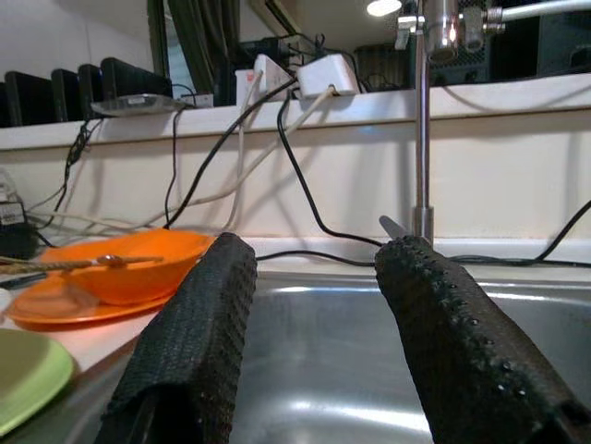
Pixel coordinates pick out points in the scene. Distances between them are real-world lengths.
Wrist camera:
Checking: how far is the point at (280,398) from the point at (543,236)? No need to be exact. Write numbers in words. forty centimetres
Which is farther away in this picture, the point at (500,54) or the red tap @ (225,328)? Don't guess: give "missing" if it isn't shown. missing
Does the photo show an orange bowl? yes
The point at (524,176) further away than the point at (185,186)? no
